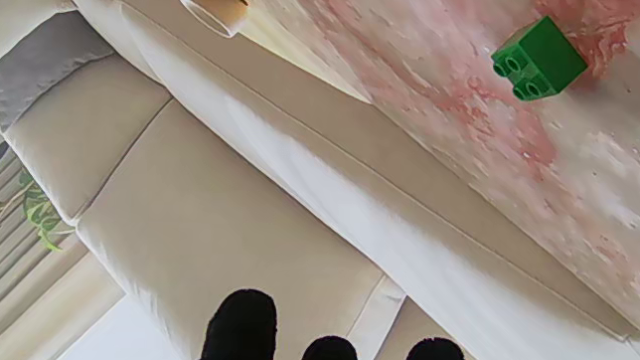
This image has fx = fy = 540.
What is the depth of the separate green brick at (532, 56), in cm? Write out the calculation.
Physical size ≈ 3.4 cm
Opposite edges: (514, 34), (559, 91)
Size in pixels = √((559 - 514)² + (91 - 34)²) = 73 px
Distance = focal length · physical size / size in pixels = 540 · 3.4 / 73 = 25.2 cm
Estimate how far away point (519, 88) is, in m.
0.267
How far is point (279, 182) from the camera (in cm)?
62.2
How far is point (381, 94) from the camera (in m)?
0.533
